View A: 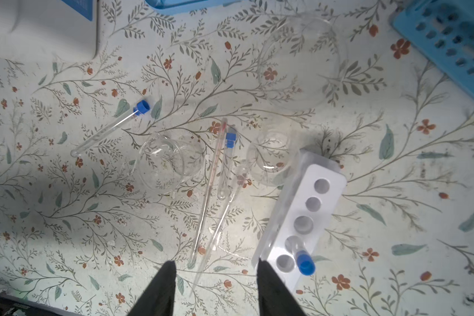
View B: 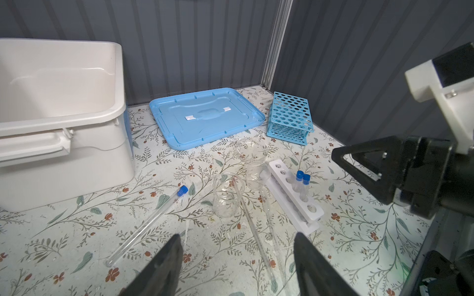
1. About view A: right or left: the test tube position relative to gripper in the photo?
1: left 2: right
1
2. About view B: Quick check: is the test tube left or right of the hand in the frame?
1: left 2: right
1
